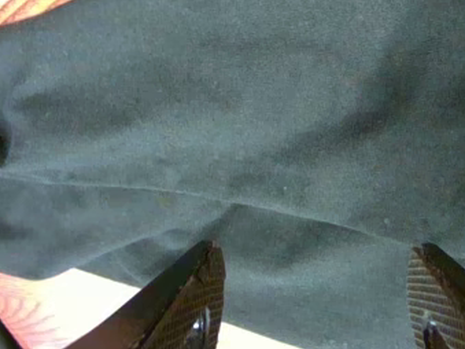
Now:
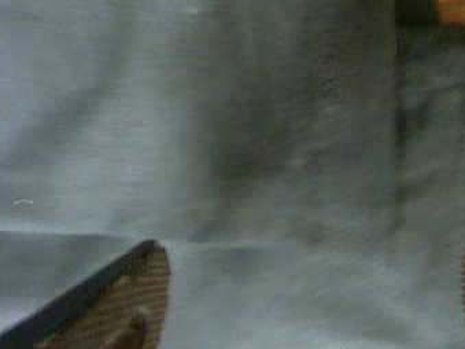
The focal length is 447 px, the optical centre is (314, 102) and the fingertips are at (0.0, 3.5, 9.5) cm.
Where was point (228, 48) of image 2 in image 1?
out of view
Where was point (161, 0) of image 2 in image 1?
[454, 55]
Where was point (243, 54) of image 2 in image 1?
out of view
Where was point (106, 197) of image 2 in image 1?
[354, 196]
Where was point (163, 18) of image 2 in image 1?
[454, 68]
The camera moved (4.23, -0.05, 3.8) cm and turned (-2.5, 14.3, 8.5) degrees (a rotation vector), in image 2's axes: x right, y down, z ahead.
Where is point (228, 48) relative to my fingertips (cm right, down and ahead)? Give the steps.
In image 1: out of view, so can't triangulate
Depth ≈ 11.9 cm
Right of the camera = (x - centre x) * depth / focal length = (228 - 314) * 11.9 / 447 = -2.3 cm
Down from the camera = (y - centre y) * depth / focal length = (48 - 102) * 11.9 / 447 = -1.4 cm
Offset = (right, down, depth) - fingertips = (-2.3, -1.4, 11.9) - (0.0, 3.5, 9.5) = (-2.3, -4.9, 2.4) cm
Is that point where the fingertips would close? no
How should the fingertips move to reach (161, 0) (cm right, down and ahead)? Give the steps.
In image 1: (454, 55)
Lens distortion: small
Without the rotation = (454, 55) rotated by (2.5, -14.3, -8.5) degrees = (330, 26)
Disparity in x = 330 - 161 = 169 px
Pixels from centre = 330 - 314 = 16 px
Depth = (focal length * move right - pixels from centre * move ahead) / disparity = (447 * 4.23 - 16 * 3.8) / 169 = (1890.81 - 60.8) / 169 = 1830.01 / 169 = 10.8 cm
Right of the camera = (x - centre x) * depth / focal length = (161 - 314) * 10.8 / 447 = -3.7 cm
Down from the camera = (y - centre y) * depth / focal length = (0 - 102) * 10.8 / 447 = -2.5 cm
Offset = (right, down, depth) - fingertips = (-3.7, -2.5, 10.8) - (0.0, 3.5, 9.5) = (-3.7, -6.0, 1.3) cm
Is that point where the fingertips would close? no
